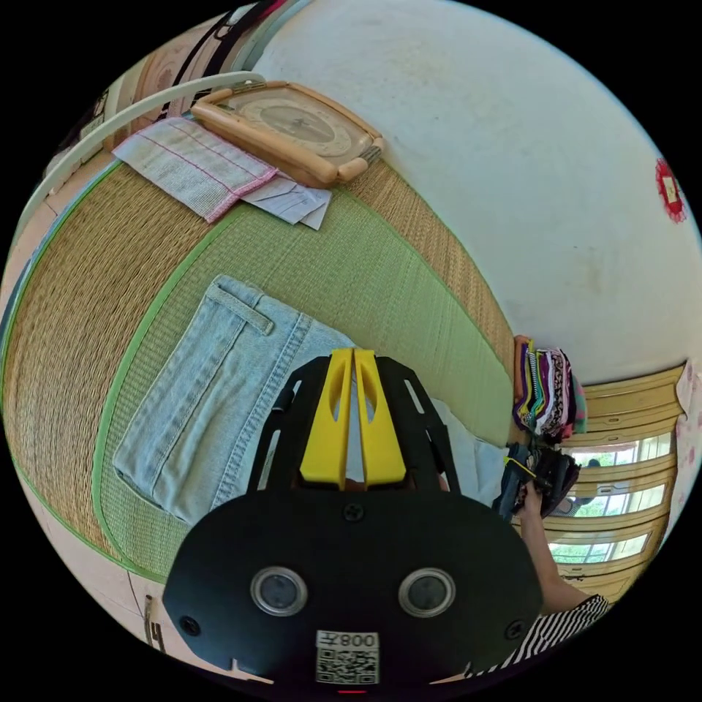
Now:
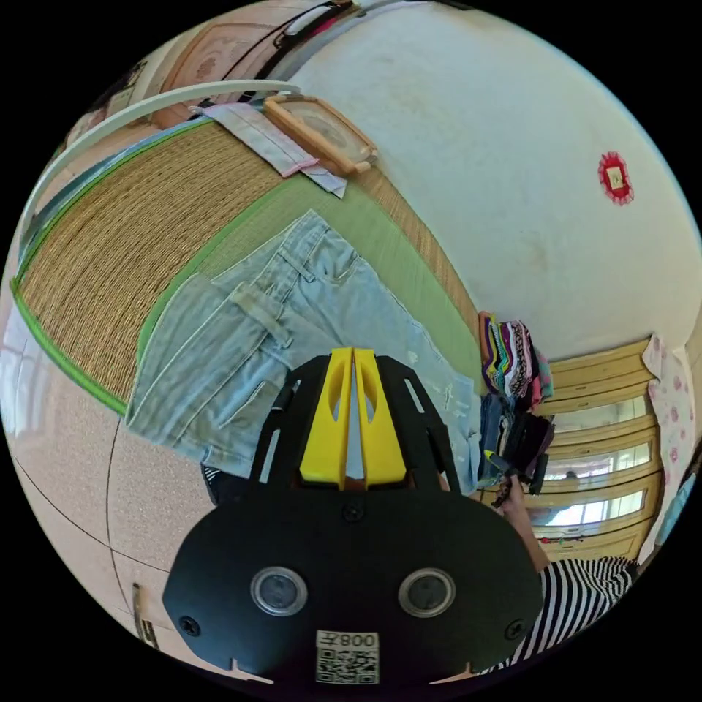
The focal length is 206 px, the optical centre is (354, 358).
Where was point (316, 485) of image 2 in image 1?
on the gripper
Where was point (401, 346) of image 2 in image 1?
hidden
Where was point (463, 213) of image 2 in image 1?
[505, 223]
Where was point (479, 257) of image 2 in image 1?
[522, 276]
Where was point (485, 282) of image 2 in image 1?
[527, 306]
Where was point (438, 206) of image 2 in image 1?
[472, 212]
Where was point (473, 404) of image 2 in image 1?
[496, 461]
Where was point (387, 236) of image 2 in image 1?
[397, 274]
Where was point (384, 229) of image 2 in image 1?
[393, 263]
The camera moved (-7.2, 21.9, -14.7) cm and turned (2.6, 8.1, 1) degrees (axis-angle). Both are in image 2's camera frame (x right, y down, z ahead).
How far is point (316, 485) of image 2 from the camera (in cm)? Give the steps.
In image 1: it moves with the camera, so can't triangulate
Depth ≈ 6.1 cm
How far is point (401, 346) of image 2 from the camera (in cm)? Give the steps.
In image 1: hidden, so can't triangulate
Depth ≈ 50.6 cm
